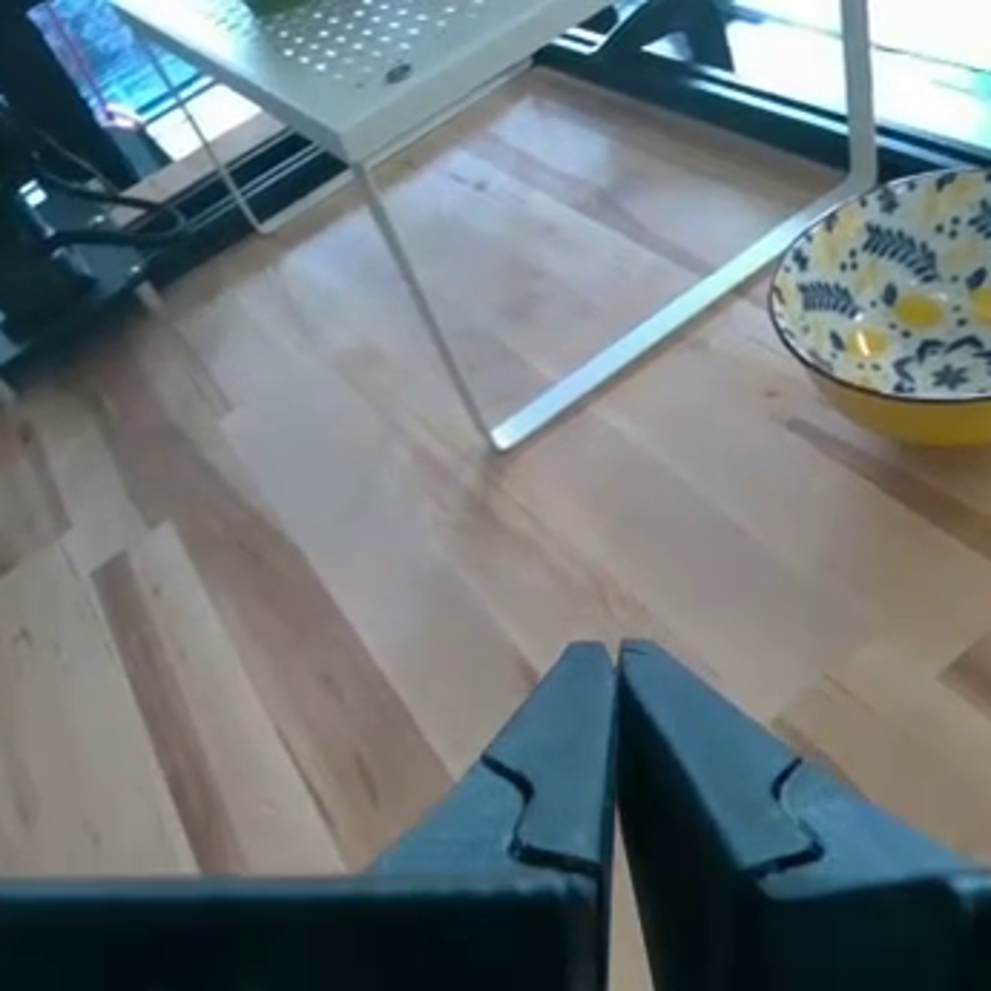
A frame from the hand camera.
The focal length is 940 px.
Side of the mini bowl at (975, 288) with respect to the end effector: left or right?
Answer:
right
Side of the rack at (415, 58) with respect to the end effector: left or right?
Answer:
left
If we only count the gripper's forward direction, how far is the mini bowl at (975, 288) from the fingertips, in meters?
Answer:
0.264 m
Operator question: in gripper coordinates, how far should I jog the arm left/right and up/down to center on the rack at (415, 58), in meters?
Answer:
0.050 m left, then 0.091 m up
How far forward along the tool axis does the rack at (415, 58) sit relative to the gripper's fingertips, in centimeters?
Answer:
24.7 cm
